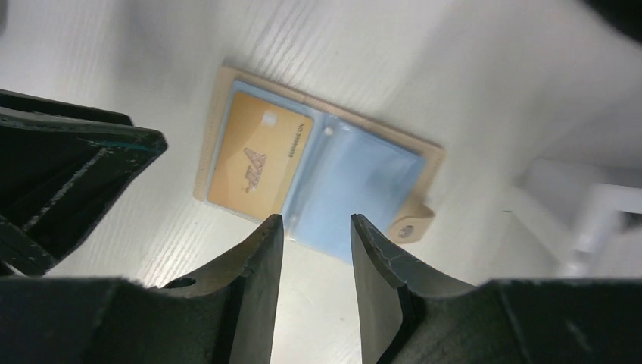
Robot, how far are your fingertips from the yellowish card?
3.6 inches
